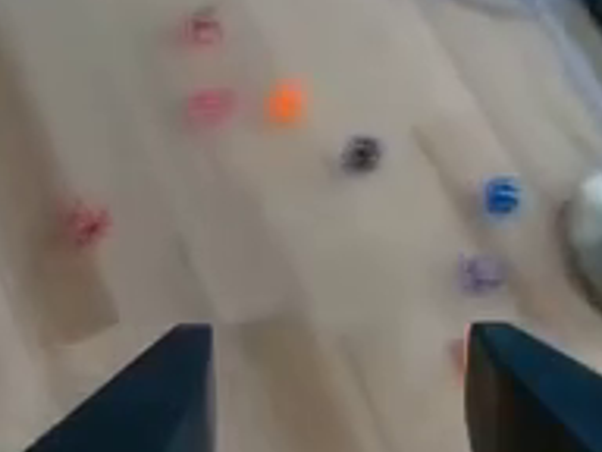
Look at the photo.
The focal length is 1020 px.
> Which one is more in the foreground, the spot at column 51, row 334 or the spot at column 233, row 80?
The spot at column 51, row 334 sits closer.
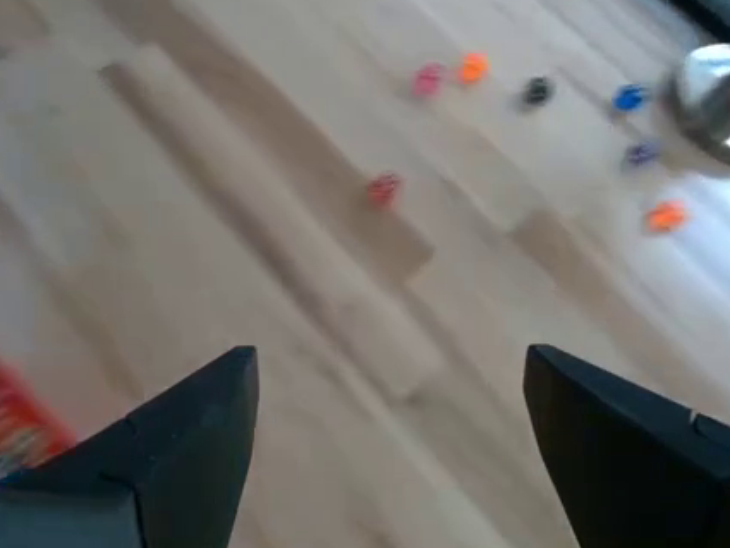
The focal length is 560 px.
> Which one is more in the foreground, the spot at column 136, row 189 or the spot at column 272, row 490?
The spot at column 272, row 490 sits closer.
